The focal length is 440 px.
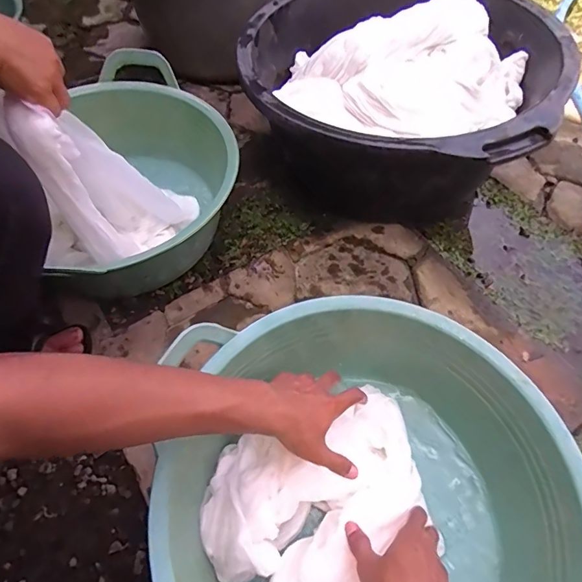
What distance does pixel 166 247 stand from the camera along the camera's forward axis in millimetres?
569

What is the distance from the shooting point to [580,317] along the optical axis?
0.70 meters

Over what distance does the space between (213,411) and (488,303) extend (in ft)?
1.67

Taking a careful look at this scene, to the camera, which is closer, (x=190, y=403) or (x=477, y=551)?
(x=190, y=403)

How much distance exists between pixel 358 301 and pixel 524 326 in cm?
32.1

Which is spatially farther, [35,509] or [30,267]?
[35,509]

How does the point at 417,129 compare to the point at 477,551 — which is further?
the point at 417,129

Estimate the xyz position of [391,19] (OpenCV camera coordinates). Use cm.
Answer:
(16.8, -45.4, 71.6)

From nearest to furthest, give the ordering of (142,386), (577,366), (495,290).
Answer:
(142,386)
(577,366)
(495,290)

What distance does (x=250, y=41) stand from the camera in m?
0.71

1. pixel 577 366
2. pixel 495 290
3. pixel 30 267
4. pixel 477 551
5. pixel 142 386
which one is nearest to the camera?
pixel 142 386

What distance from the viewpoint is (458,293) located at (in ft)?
2.33

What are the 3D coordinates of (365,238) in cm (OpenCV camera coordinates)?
(13.0, -9.2, 76.5)

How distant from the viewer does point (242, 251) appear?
74.9cm

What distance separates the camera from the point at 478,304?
0.70 metres

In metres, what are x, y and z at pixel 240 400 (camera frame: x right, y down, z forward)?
(-0.045, 0.096, 0.389)

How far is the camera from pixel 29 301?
43.4cm

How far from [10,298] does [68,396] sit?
0.19 metres

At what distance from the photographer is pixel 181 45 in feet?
3.29

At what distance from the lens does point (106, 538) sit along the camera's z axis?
531 millimetres

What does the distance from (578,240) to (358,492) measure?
0.58 metres

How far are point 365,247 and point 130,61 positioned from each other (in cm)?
50.7

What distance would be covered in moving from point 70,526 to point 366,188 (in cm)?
63.5
